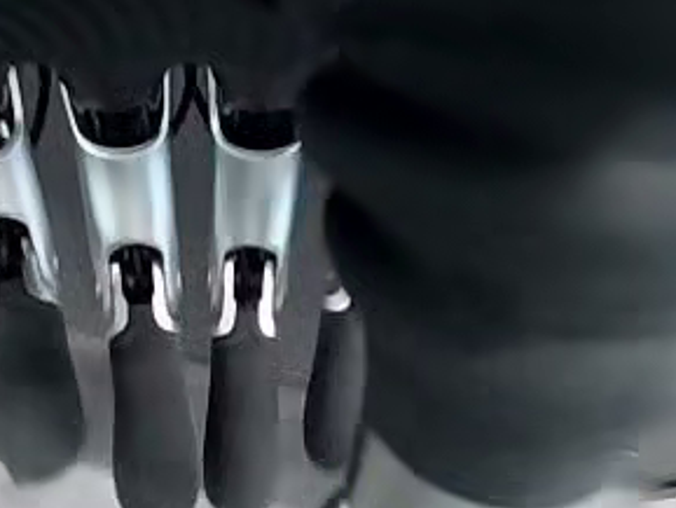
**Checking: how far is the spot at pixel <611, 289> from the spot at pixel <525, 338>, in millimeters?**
~9 millimeters

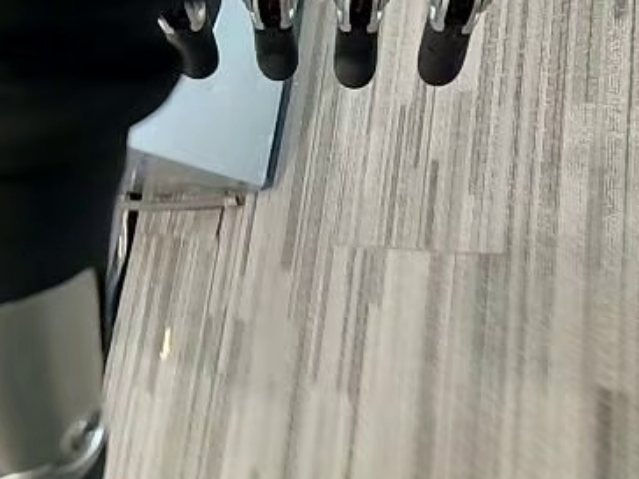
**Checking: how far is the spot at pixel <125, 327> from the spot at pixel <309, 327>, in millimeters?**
~633 millimeters

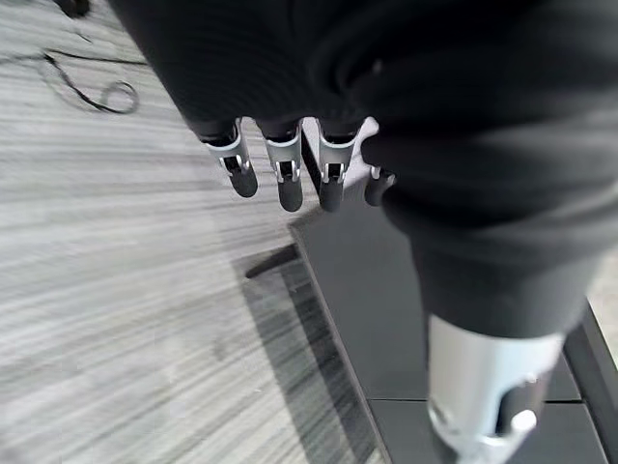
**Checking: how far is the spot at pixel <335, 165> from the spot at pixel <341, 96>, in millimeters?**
~88 millimeters

